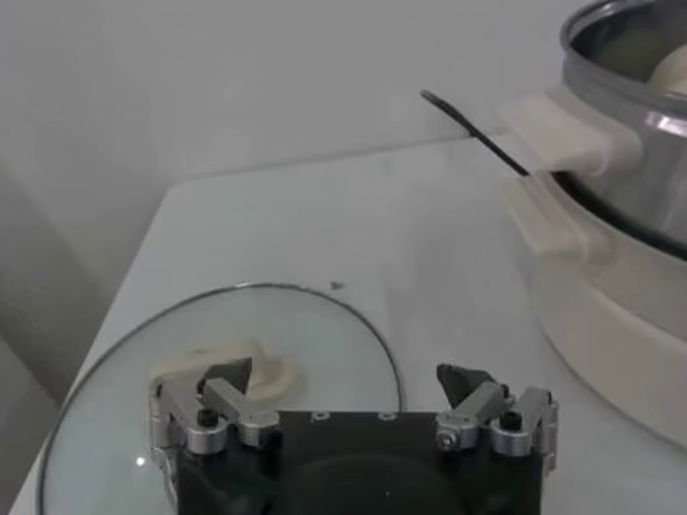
Query: Find the distance between the spot at column 350, row 281 and the camera. Give it in cm. Use a full sentence.
Result: In camera coordinates, the spot at column 350, row 281 has a depth of 47cm.
Query: What's the range from the camera to the spot at column 307, row 41 in cm? Use a full sentence.
Result: From the lens, the spot at column 307, row 41 is about 59cm away.
Query: Does the spot at column 56, row 487 lie beyond 45cm of the camera? Yes or no?
Result: No.
Query: Measure how far the spot at column 350, row 281 and the spot at column 192, row 189 are from each other. Give it in cm. Use a full sentence.
Result: Between the spot at column 350, row 281 and the spot at column 192, row 189, the distance is 32cm.
Query: Could you tell me how far apart the spot at column 21, row 227 and the spot at column 484, row 293 really are in cm? Use a full sentence.
Result: Measured point to point, the spot at column 21, row 227 and the spot at column 484, row 293 are 71cm apart.
Query: depth of the spot at column 484, row 293
Give it in cm. Use a full sentence.
Result: The camera sees the spot at column 484, row 293 at a depth of 44cm.
Query: I'm checking: the spot at column 192, row 189 further than 100cm from the camera? Yes or no?
Result: No.
